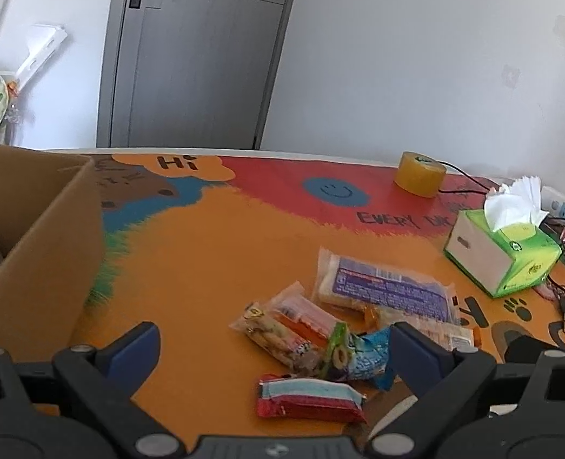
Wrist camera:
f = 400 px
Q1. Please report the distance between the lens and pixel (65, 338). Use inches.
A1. 7.9in

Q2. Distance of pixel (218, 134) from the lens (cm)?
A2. 209.2cm

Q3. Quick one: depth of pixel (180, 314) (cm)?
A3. 29.0cm

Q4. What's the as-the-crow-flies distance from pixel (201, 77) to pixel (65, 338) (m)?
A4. 1.884m

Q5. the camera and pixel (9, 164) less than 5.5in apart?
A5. No

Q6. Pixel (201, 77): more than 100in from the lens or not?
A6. No

